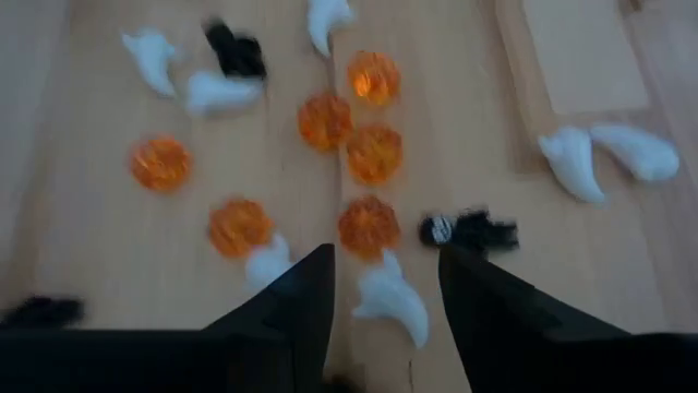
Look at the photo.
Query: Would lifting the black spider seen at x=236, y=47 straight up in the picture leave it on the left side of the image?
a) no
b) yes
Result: b)
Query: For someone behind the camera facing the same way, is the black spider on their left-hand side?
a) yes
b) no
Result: a)
